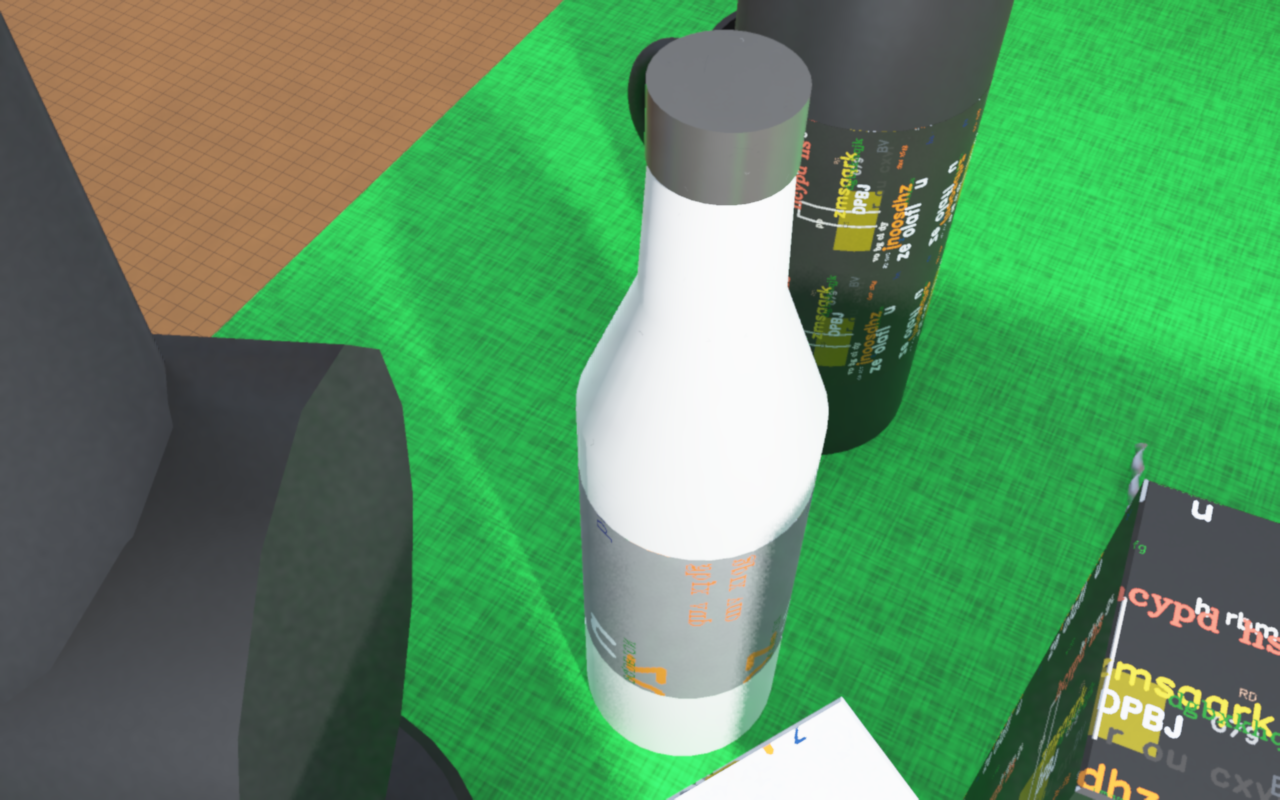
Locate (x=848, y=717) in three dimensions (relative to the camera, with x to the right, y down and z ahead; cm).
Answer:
(2.7, 4.1, 16.3)

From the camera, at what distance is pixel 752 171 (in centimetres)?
22.5

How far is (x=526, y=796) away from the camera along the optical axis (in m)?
0.380

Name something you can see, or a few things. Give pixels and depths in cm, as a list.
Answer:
- bottle (701, 408): 26.7 cm

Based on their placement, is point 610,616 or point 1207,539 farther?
point 610,616

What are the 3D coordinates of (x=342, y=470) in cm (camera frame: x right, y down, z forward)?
(-4.6, 1.1, 19.6)

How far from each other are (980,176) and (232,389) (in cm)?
44.5

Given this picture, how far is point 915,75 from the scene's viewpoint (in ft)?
1.083

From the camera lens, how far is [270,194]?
5.508 feet

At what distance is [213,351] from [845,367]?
10.58 inches

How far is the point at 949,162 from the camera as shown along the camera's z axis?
0.364 metres

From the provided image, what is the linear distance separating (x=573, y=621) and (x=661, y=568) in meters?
0.120

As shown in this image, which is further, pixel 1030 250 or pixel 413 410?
pixel 1030 250

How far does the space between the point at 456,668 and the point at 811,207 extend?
18.4 centimetres

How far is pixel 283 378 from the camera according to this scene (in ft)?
0.596

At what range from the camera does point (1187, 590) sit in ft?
0.674

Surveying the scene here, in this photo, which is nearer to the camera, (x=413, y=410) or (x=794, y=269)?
(x=794, y=269)

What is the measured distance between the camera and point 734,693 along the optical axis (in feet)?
1.189
